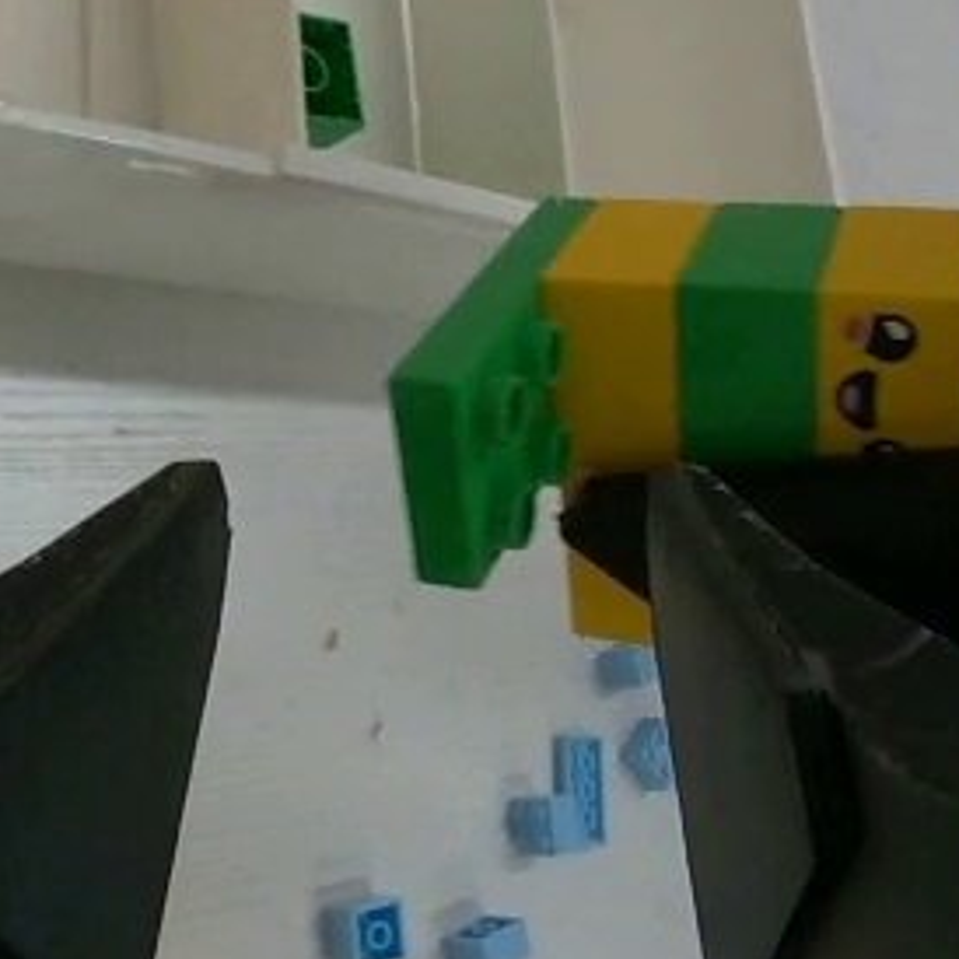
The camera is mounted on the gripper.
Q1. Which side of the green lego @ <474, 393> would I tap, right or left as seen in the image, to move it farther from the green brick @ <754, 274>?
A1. Right

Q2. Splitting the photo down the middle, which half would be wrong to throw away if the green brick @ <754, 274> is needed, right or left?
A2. Right

